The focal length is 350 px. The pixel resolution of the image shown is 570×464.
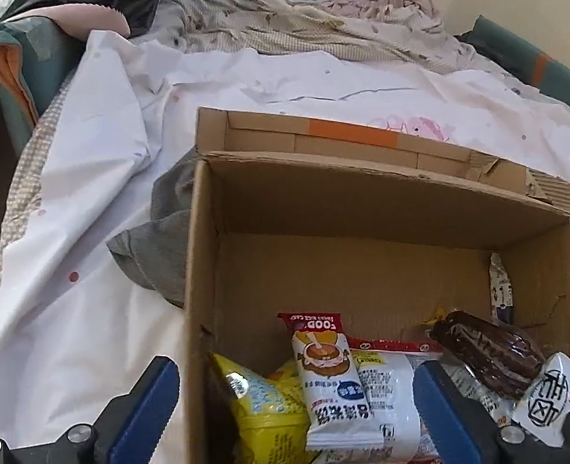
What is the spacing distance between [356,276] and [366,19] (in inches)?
37.29

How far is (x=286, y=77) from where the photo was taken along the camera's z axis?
64.7 cm

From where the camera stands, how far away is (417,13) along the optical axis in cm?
90.0

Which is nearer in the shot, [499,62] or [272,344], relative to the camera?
[272,344]

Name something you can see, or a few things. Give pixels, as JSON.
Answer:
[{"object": "cardboard box", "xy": [203, 304]}]

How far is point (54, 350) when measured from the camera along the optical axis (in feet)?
0.754

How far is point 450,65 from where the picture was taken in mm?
814

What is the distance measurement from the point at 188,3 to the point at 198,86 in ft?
2.354

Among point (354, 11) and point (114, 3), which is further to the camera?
point (354, 11)

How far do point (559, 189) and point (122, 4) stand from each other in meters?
0.761

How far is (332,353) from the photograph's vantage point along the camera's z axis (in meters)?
0.199

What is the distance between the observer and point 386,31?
80.3 centimetres

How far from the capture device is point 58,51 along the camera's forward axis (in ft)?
1.131

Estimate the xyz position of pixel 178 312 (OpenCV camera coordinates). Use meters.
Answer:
(-0.089, 0.065, 0.272)

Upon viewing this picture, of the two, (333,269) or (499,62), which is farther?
(499,62)

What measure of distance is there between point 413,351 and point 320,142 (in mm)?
227

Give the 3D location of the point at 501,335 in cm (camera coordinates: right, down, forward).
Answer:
(16.3, 7.3, 21.4)

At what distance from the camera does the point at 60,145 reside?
0.333 metres
